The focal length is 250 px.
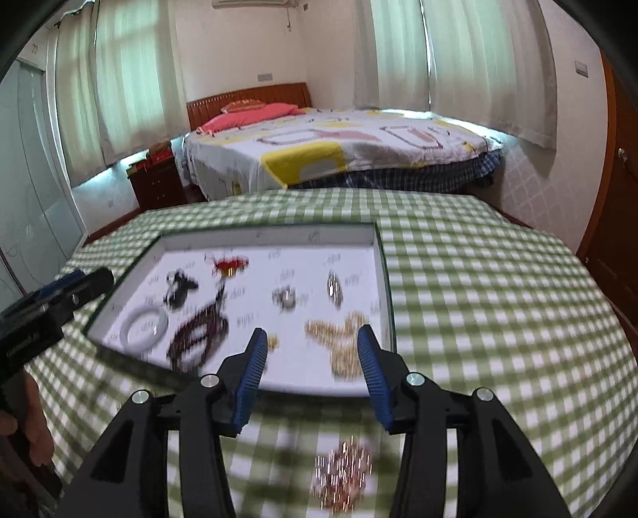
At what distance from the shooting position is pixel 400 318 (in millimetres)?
217

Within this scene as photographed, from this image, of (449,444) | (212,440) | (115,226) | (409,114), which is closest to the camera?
(212,440)

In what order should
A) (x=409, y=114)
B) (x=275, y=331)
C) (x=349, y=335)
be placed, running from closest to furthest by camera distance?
(x=349, y=335)
(x=275, y=331)
(x=409, y=114)

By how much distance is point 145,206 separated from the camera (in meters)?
1.77

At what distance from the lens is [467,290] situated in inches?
9.09

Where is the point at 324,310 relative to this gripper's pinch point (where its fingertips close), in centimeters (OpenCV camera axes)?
(1.2, -0.1, 10.4)

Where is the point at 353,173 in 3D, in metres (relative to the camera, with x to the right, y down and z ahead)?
(0.113, -0.266, 0.606)

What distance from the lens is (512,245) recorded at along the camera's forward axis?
283mm

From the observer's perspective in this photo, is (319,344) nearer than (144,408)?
No

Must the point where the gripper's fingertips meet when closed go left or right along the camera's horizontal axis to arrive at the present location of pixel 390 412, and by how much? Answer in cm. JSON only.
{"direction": "right", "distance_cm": 2.4}

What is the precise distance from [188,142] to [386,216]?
1.99m

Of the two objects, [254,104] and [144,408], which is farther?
[254,104]

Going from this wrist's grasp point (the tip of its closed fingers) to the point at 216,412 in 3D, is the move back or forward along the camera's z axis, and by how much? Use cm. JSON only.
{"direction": "back", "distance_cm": 6.5}

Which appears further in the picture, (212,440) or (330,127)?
(330,127)

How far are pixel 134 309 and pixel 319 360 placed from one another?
250 mm

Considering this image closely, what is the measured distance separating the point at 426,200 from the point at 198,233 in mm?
434

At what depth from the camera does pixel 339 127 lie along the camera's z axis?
825 mm

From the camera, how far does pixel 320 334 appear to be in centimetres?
20.7

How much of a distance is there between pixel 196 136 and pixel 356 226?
205.2 centimetres

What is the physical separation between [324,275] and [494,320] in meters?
0.19

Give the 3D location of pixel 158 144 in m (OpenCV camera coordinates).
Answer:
(-1.369, -1.158, 1.650)

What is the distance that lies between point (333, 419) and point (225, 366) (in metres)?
0.11

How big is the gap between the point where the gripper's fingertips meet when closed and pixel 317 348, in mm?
77

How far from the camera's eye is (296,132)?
76.1 cm

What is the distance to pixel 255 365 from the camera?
9.3 centimetres

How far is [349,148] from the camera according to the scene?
579 mm

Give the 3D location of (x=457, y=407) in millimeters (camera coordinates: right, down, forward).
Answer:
(49, 44, 61)
